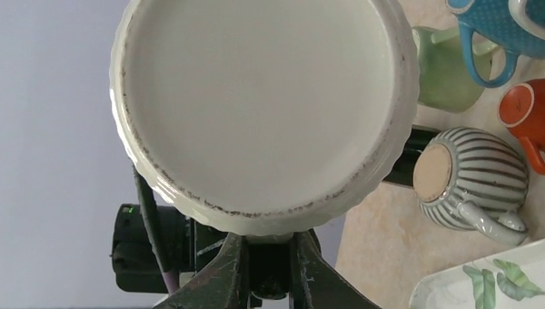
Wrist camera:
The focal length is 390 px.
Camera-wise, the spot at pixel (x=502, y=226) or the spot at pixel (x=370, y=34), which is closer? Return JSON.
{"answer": "spot at pixel (x=370, y=34)"}
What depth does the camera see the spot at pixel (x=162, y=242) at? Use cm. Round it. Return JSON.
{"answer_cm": 29}
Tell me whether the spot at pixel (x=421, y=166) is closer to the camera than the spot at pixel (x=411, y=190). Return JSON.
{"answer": true}
